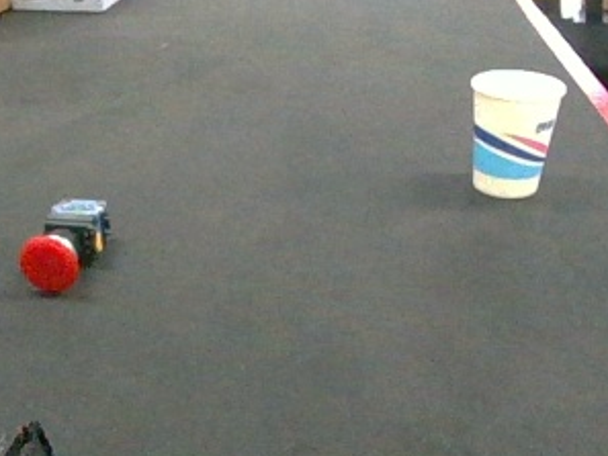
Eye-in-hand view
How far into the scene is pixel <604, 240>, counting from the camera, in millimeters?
about 623 mm
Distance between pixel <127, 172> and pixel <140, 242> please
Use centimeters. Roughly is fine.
about 13 cm
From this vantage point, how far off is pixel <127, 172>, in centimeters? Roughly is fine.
about 72 cm
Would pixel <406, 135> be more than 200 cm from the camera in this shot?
nope
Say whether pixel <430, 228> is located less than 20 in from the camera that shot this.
nope
